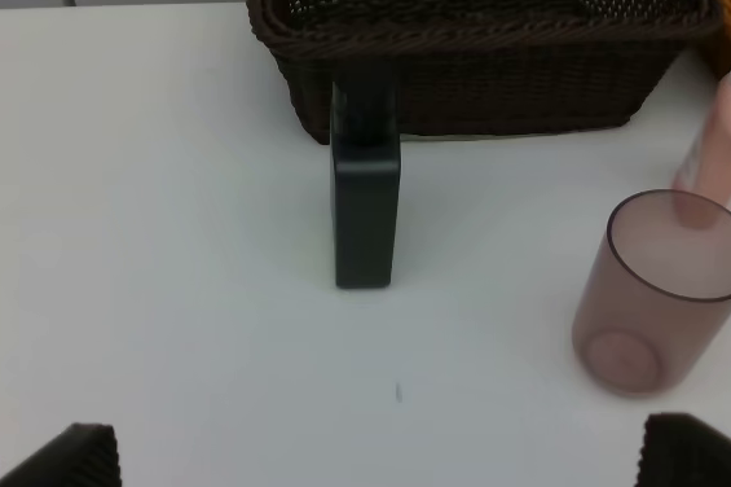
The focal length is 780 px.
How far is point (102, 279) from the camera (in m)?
0.46
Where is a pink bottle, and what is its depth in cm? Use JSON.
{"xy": [717, 162], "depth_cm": 46.4}
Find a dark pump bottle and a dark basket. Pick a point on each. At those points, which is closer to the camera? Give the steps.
Dark pump bottle: pixel (364, 108), depth ≈ 38.2 cm
Dark basket: pixel (510, 34), depth ≈ 46.5 cm
Comparison: 38.2 < 46.5
Answer: dark pump bottle
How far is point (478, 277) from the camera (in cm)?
47.4
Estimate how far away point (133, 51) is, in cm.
60.2
